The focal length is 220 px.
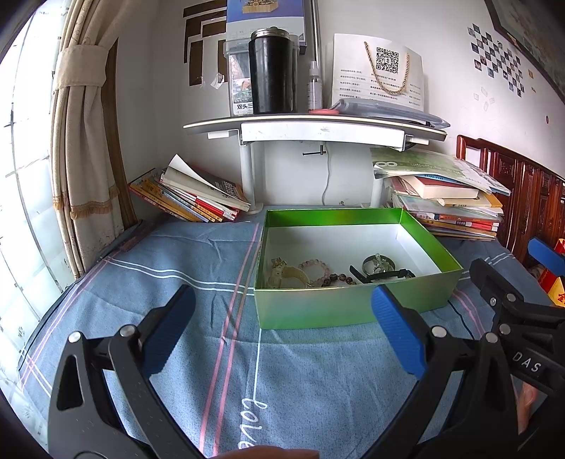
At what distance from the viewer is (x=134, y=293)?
0.944ft

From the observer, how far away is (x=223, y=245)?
1.384 ft

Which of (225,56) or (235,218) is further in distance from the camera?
(235,218)

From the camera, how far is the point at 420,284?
21.4cm

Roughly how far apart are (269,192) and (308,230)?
26.4 centimetres

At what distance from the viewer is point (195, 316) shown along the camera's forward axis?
0.262 meters

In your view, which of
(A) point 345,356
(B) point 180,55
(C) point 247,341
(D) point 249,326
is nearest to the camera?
(A) point 345,356

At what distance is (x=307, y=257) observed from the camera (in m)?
0.380

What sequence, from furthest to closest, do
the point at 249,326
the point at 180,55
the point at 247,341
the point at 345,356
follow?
the point at 180,55 > the point at 249,326 > the point at 247,341 > the point at 345,356

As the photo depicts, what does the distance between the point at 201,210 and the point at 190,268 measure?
0.178 m

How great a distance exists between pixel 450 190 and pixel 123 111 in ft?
2.586

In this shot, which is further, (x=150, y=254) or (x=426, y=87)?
(x=426, y=87)

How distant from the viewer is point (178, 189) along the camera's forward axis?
18.32 inches

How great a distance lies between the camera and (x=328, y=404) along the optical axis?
0.155 meters

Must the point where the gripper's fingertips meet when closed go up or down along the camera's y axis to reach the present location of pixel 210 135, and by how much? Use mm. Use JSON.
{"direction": "up", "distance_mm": 182}

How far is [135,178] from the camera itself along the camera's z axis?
488 millimetres

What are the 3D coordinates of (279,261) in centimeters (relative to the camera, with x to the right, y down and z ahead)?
(-0.4, 6.1, 34.7)

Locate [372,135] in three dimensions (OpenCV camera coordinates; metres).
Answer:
(0.132, -0.128, 0.277)

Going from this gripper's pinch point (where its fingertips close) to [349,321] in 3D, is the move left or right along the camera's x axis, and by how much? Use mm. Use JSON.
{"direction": "right", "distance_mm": 84}

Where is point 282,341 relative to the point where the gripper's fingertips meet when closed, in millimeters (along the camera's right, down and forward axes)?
(1, 105, 100)

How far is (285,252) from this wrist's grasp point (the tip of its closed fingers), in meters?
0.267

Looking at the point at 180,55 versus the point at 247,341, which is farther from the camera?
the point at 180,55

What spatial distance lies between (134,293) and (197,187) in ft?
0.872

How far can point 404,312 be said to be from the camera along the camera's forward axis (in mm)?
79

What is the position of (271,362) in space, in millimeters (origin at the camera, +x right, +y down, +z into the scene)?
(-12, 153, 205)

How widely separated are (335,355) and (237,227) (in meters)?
0.334

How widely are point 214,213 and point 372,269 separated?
1.196 ft
